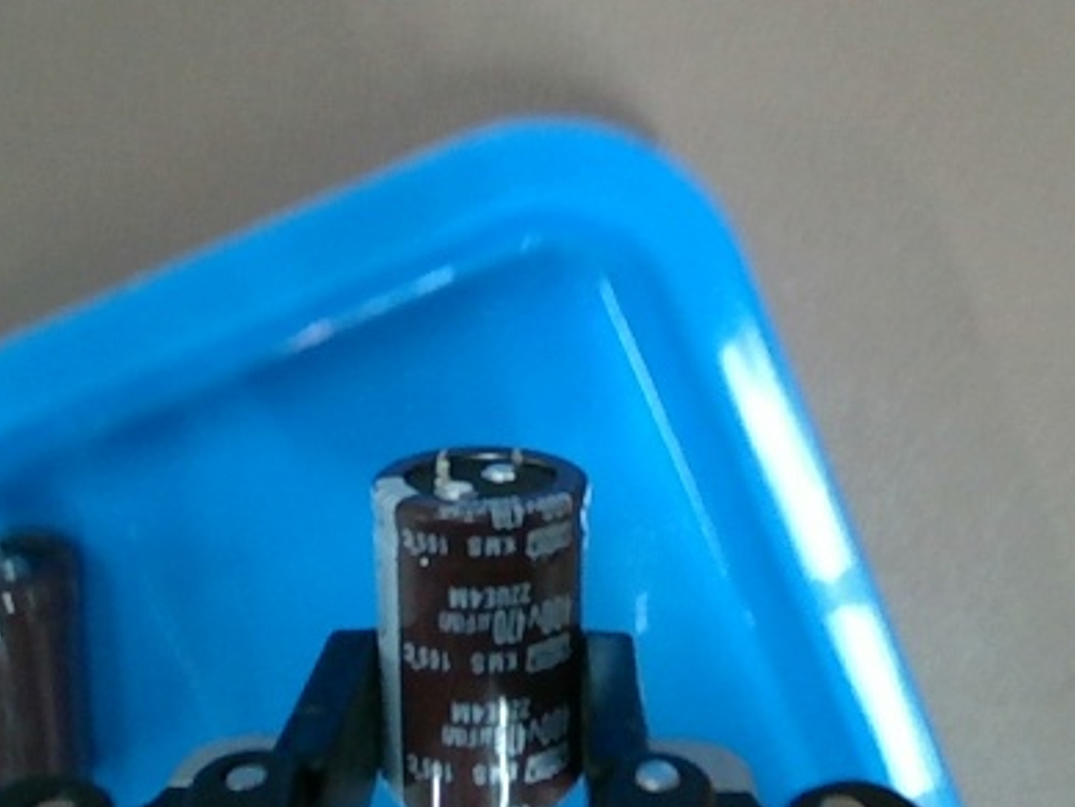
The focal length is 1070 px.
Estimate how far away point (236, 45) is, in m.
0.21
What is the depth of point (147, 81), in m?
0.21
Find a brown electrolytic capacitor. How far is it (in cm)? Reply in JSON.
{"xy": [476, 631], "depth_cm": 14.0}
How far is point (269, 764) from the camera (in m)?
0.12
